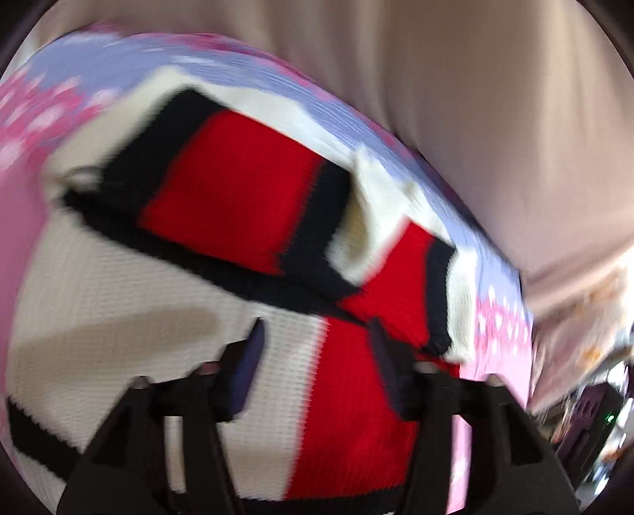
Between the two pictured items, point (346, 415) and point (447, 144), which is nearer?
point (346, 415)

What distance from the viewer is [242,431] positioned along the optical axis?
12.7 centimetres

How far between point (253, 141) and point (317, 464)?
0.26 metres

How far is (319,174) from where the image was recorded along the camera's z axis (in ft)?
0.67

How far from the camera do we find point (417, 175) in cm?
39.8

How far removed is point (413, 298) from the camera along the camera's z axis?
0.731 ft

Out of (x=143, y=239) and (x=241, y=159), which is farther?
(x=241, y=159)

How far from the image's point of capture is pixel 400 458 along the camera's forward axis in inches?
6.07

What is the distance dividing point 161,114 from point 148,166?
0.197 feet

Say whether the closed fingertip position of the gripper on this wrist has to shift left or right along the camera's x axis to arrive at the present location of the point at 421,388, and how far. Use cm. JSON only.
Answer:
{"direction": "right", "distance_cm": 3.9}

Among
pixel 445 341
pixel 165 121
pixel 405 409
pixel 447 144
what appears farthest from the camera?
pixel 447 144

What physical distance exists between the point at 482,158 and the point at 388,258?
10.65 inches

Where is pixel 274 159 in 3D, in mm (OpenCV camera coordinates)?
(-34, -80, 185)

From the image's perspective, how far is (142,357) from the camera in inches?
4.42

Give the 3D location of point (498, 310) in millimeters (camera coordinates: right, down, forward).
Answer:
(373, 111, 389)

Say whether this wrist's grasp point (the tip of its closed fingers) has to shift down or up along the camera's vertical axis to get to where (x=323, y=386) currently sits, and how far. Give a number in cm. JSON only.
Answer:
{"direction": "down", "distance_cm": 6.0}

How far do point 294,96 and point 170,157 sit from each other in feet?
0.71

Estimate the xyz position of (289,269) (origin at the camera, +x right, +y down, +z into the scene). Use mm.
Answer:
(-19, 8, 165)

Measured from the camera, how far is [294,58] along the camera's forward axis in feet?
1.05

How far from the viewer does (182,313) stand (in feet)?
0.45

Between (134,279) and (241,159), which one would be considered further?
(241,159)

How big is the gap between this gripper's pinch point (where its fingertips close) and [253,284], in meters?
0.06

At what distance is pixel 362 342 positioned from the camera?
18.7 cm

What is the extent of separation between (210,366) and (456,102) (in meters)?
0.41

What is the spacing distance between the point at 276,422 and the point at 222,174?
180 mm

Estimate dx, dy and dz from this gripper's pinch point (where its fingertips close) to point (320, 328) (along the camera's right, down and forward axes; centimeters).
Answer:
(0.3, 2.0, 5.2)

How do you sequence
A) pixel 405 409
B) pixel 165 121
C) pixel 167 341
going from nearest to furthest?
pixel 405 409, pixel 167 341, pixel 165 121
